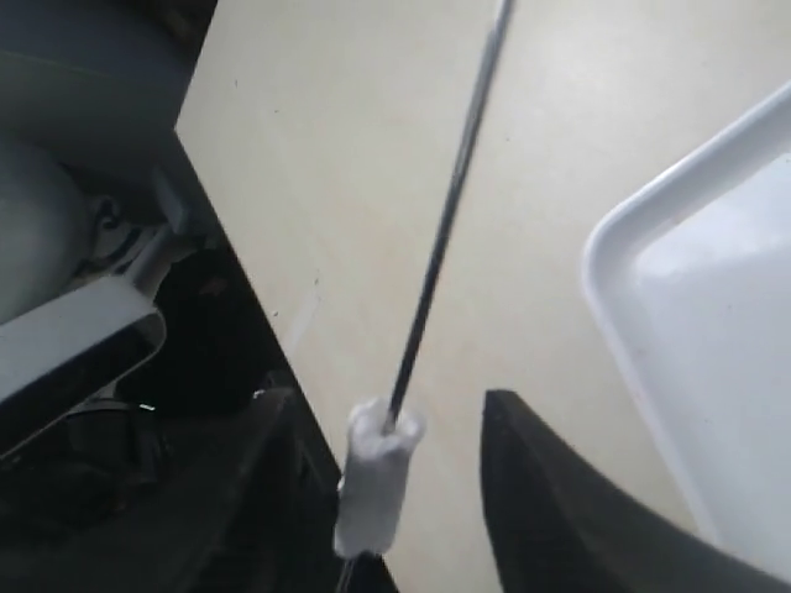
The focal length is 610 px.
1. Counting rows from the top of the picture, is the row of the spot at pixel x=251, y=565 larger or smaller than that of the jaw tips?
The row number is larger for the spot at pixel x=251, y=565.
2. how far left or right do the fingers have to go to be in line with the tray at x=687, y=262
It's 12.3 cm to the right.
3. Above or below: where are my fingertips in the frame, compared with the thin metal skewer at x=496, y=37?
The fingertips appear below the thin metal skewer at x=496, y=37 in the frame.
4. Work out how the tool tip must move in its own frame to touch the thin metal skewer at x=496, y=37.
You'd move 6.3 cm to the right, 7.5 cm up and 27.6 cm forward.
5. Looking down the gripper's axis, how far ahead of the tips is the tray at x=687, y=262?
Looks like 13.5 cm.
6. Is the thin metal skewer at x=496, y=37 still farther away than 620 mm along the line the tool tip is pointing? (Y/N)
N
